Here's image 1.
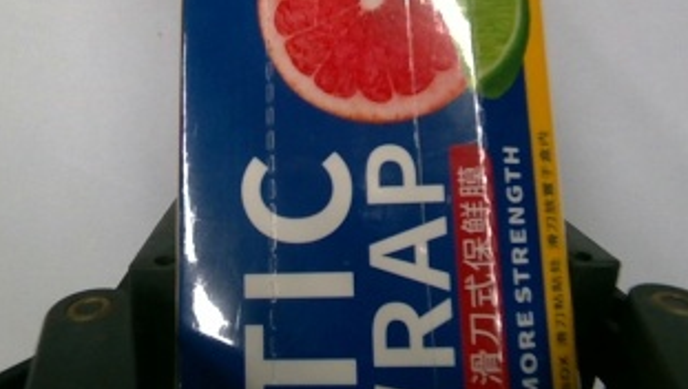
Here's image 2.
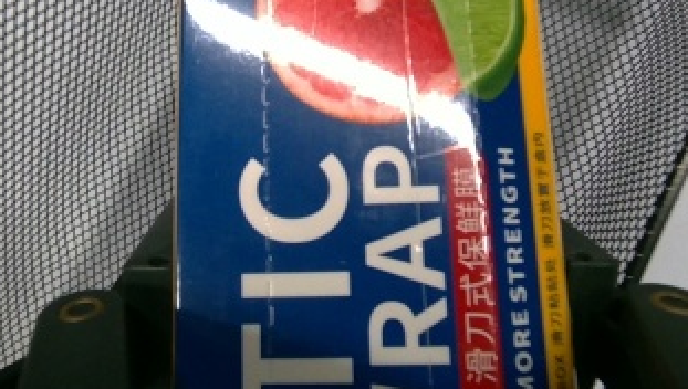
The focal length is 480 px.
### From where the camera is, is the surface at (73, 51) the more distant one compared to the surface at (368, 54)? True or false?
True.

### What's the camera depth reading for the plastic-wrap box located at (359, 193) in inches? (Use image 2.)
2.6

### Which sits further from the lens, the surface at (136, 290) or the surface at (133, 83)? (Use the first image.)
surface at (133, 83)

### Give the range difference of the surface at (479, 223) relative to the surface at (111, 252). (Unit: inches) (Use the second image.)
-5.0

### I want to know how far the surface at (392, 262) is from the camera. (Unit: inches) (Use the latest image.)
2.6

